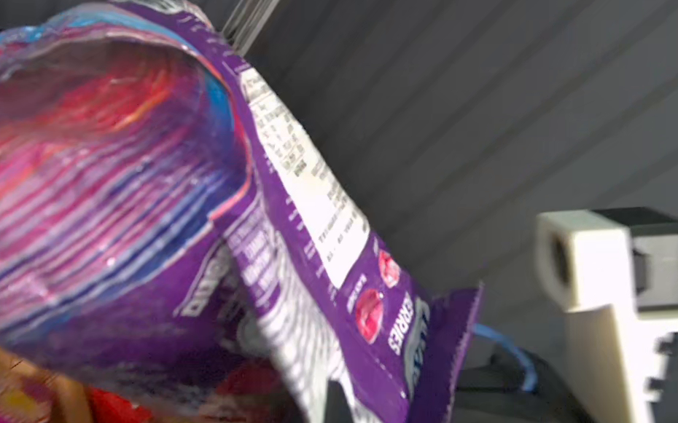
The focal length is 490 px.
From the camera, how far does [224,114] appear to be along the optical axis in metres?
0.098

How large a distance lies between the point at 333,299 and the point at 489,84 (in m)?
0.526

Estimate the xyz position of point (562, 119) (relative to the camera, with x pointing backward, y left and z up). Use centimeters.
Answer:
(-55.5, -25.0, 9.9)

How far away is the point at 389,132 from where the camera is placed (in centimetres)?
70.0

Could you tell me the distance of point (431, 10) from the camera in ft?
1.982

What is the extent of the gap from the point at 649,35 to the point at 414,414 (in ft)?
1.619

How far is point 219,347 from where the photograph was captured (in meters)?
0.097

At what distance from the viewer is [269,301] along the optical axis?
0.287 feet

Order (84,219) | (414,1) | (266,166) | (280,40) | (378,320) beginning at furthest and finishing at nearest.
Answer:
(280,40) > (414,1) > (378,320) > (266,166) > (84,219)

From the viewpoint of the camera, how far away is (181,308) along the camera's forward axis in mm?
90

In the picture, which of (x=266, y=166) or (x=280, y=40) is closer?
(x=266, y=166)

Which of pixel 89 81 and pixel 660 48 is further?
pixel 660 48

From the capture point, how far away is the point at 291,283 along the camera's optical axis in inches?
3.76

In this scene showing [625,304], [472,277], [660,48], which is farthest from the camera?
[472,277]

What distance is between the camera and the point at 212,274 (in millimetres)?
90

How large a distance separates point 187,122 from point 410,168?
0.621m

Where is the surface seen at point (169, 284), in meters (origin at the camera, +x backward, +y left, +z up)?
(-0.087, 0.030, -0.011)

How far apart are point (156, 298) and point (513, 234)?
600mm

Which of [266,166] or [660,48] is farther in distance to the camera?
[660,48]

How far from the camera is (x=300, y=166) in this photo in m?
0.137

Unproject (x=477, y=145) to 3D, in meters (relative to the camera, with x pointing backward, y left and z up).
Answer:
(-0.626, -0.174, 0.081)

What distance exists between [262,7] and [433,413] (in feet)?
2.426

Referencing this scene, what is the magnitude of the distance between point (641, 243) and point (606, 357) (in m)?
0.044
